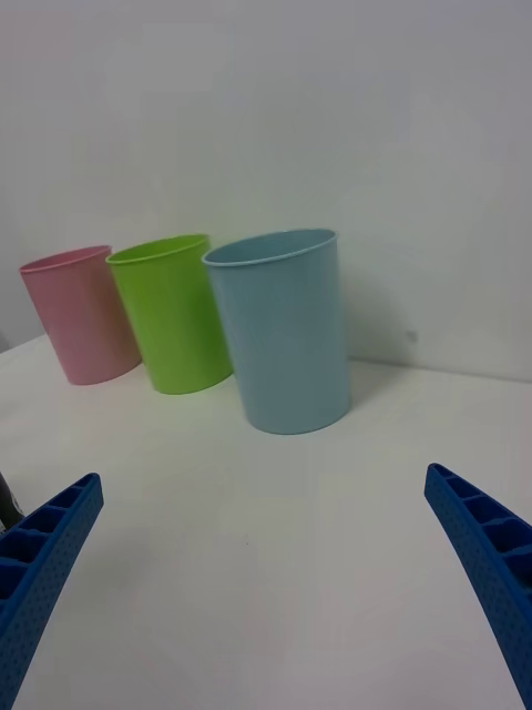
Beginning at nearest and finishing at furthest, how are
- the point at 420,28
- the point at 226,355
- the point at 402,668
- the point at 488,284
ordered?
the point at 402,668
the point at 420,28
the point at 488,284
the point at 226,355

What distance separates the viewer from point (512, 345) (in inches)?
21.43

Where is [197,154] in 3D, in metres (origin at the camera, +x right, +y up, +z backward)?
(-0.104, 0.333, -0.708)

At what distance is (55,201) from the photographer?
101.1 centimetres

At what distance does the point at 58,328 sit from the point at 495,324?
67.8 cm

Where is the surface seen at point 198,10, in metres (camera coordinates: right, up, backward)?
(-0.088, 0.490, -0.606)

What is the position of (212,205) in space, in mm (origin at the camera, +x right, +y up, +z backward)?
(-83, 259, -738)

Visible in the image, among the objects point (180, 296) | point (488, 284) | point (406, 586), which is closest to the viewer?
point (406, 586)

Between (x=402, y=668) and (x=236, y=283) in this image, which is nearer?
(x=402, y=668)

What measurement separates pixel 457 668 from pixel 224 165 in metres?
0.68

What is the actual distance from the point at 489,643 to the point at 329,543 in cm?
13.5

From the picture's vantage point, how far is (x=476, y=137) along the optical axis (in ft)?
1.55

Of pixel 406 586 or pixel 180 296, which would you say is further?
pixel 180 296

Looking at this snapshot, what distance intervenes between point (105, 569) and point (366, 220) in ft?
1.68

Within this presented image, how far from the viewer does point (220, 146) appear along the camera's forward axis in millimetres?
678

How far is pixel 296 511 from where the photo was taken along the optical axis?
422 mm

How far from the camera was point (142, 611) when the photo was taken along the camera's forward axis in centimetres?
35.3

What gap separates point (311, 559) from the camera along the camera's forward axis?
36.9cm

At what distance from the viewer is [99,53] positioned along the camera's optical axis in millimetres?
741

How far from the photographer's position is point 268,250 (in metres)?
0.59

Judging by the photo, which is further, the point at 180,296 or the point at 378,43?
the point at 180,296

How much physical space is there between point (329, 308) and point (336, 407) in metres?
0.13

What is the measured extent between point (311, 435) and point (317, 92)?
17.25 inches
